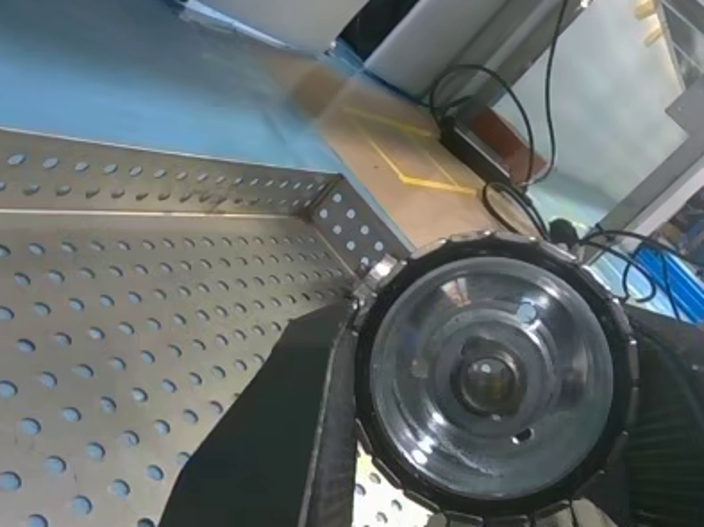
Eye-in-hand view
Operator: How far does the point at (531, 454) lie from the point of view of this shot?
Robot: 90 millimeters.
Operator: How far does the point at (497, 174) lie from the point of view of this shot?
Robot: 965 millimeters.
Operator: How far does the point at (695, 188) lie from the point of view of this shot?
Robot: 876 millimeters.
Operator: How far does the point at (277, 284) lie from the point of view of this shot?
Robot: 380 millimeters.
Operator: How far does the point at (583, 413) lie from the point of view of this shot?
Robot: 89 millimeters.
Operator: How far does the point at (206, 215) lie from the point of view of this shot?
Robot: 380 millimeters.
